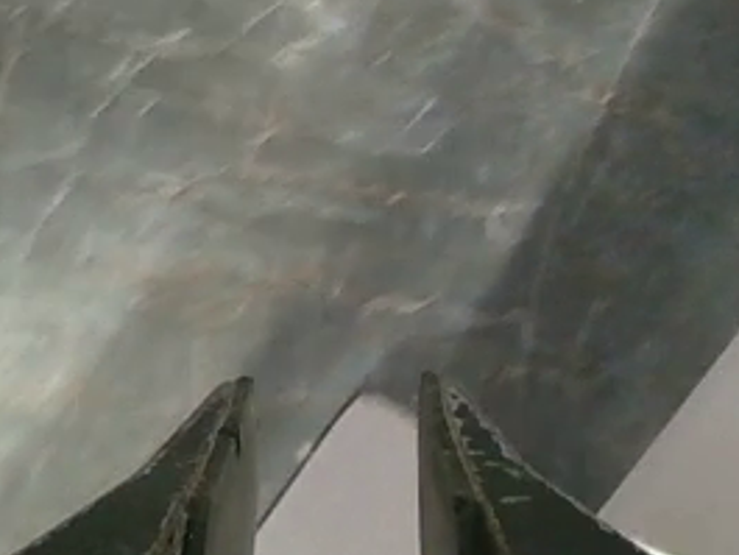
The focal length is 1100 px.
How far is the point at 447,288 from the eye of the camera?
22.5 centimetres

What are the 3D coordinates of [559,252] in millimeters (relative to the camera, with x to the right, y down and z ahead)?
(41, -6, 239)

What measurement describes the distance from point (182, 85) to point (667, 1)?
0.366 feet

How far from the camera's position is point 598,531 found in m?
0.093

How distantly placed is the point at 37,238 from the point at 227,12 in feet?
0.159

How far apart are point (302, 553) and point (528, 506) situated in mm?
116

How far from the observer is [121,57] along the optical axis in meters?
0.174

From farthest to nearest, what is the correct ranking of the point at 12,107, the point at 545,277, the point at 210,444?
the point at 545,277 → the point at 12,107 → the point at 210,444

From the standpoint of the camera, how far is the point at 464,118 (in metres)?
0.214

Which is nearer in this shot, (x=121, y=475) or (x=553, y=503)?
(x=553, y=503)

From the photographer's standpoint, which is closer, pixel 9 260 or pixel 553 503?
pixel 553 503

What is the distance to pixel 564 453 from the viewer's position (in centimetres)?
26.1

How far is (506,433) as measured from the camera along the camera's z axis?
0.248m

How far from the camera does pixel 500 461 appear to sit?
110 mm

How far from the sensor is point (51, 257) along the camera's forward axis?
6.99 inches

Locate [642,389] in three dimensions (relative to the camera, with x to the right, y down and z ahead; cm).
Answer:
(6.7, 2.7, 26.9)

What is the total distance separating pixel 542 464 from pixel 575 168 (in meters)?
0.071

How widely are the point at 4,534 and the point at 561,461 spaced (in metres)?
0.131

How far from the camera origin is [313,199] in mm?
201

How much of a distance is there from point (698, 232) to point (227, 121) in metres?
0.128

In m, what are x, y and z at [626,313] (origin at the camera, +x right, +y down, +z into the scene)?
(0.060, 0.008, 0.257)

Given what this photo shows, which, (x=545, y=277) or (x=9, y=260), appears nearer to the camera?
(x=9, y=260)

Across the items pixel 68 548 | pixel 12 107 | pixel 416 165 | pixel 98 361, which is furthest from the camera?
pixel 416 165
